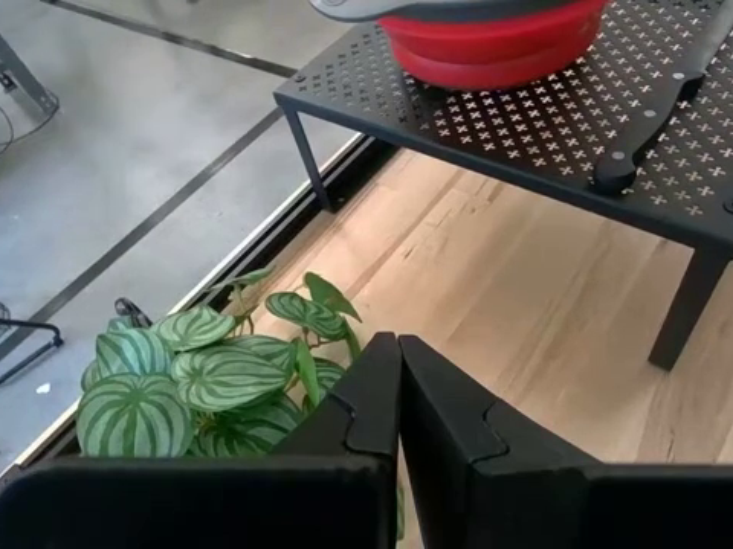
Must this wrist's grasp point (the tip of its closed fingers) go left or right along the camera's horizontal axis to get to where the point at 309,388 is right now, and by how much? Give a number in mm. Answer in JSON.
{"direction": "left", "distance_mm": 38}

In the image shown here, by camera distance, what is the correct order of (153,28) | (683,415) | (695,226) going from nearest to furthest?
1. (695,226)
2. (683,415)
3. (153,28)

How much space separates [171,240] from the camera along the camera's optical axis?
5.922 feet

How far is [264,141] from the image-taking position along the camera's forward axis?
207.8cm

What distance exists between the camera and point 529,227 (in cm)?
43.0

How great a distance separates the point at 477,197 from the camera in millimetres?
462

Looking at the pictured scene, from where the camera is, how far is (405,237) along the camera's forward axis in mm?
451

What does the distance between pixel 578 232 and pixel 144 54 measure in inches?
121.89

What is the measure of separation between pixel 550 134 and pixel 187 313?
0.798 ft

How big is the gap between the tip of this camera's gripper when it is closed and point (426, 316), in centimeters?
29.1

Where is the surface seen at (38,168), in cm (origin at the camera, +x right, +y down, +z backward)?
(-157.7, -51.1, -230.7)

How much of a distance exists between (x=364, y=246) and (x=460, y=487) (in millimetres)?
396

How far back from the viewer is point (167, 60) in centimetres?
272.7

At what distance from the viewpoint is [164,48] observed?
2828 mm

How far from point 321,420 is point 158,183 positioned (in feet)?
7.208

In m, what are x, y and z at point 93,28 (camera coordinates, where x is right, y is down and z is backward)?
(-1.808, -1.636, -3.195)

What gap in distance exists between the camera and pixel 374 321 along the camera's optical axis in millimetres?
404

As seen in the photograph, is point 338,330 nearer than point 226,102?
Yes

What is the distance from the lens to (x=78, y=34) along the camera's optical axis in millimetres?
3187

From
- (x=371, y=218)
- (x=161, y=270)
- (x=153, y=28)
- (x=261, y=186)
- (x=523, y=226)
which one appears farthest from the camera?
(x=153, y=28)

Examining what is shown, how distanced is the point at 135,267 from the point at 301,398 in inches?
66.32

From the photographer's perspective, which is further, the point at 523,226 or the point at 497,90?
the point at 523,226

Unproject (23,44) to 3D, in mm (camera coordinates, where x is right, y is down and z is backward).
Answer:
(-2342, -1571, -3268)

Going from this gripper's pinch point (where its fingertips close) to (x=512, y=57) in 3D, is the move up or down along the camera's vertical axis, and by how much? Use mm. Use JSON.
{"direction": "up", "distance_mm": 146}

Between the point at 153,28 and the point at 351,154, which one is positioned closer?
the point at 351,154

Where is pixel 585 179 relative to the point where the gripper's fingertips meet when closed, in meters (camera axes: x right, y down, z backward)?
(0.112, -0.071, -0.161)

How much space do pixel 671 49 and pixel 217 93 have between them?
2400 mm
